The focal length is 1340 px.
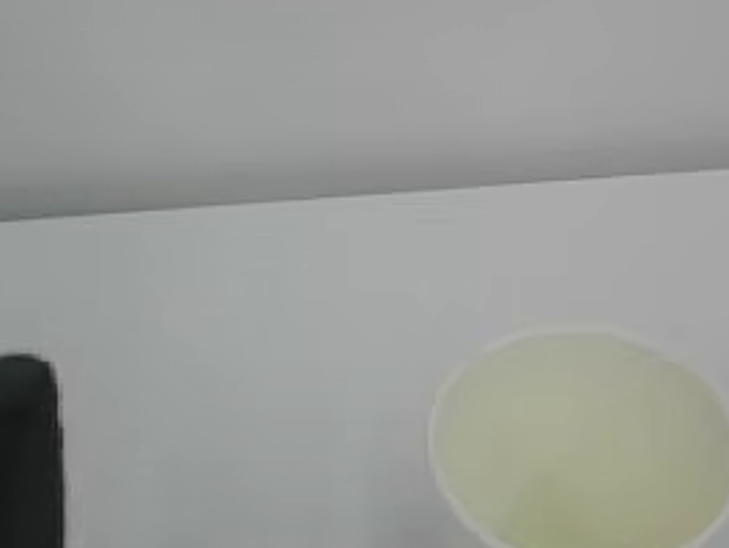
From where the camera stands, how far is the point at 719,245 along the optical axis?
0.60 m

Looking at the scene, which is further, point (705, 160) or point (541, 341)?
point (705, 160)

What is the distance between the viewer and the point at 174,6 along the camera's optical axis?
593 mm

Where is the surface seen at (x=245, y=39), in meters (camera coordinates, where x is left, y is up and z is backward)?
(0.055, 0.107, -0.609)

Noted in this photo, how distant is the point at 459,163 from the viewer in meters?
0.67

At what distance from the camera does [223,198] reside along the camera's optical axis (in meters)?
0.68

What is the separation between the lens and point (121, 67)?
616 millimetres

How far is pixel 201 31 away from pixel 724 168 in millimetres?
274

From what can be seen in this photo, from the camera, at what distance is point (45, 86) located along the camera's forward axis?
62.3 centimetres

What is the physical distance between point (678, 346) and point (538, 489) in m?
0.14

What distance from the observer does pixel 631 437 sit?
0.42m

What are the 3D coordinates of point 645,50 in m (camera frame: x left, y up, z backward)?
(-0.132, 0.104, -0.622)

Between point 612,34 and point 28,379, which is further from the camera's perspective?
point 612,34

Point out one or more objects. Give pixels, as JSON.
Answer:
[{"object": "cup", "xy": [585, 541]}]

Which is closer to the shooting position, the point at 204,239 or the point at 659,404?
the point at 659,404

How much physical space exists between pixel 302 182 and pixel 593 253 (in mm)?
155

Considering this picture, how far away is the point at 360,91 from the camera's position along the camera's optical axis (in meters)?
0.63

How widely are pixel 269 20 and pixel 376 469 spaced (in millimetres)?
209
